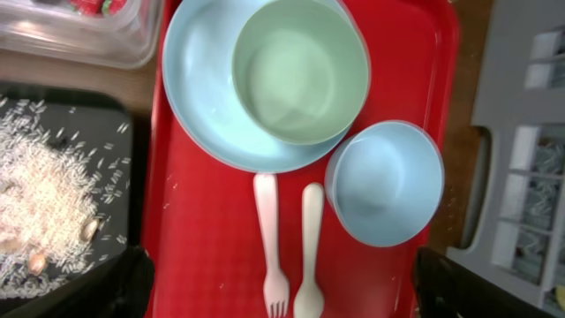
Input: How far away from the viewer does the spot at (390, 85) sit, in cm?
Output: Roughly 31.1 cm from the viewpoint.
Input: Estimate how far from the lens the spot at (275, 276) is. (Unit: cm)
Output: 29.2 cm.
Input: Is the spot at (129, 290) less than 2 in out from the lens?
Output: No.
